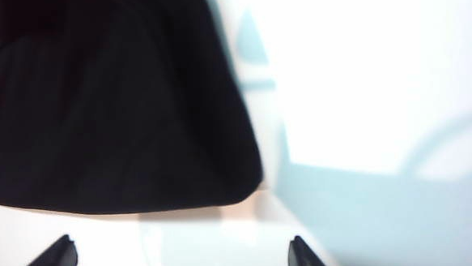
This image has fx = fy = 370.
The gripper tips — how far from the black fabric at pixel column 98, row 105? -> My estimate: 11.2 cm.
